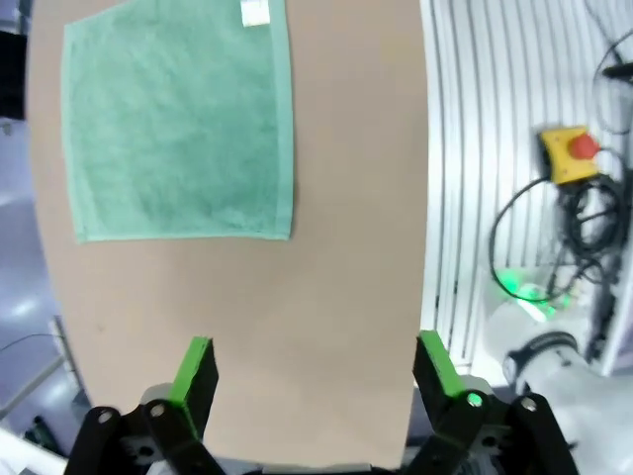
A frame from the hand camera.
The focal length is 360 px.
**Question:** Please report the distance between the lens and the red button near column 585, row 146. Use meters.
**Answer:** 0.382 m.

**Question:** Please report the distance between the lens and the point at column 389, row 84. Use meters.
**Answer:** 0.363 m.

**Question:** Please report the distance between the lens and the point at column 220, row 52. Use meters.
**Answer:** 0.371 m.

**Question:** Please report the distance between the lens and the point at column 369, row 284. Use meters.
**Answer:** 0.432 m.

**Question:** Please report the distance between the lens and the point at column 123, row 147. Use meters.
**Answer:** 0.417 m.

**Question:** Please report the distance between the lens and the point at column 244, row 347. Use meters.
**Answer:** 0.480 m.

